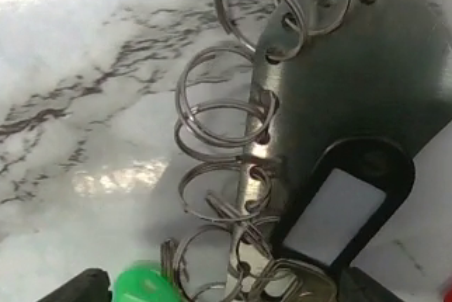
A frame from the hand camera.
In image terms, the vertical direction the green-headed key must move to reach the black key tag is up.
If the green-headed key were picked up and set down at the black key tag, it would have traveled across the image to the right.
